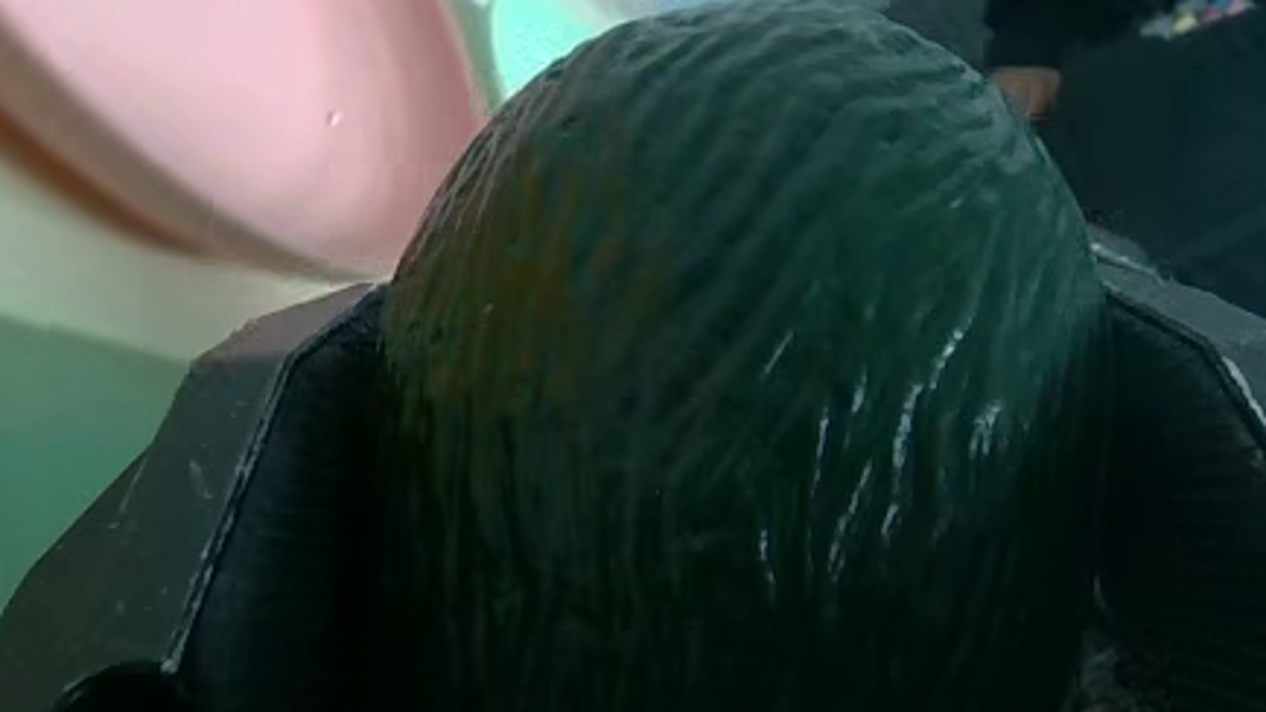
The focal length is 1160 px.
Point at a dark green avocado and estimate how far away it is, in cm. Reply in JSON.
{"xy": [736, 480], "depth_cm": 6.5}
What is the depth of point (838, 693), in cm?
6.5
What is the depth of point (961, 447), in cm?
6.8
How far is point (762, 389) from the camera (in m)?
0.066
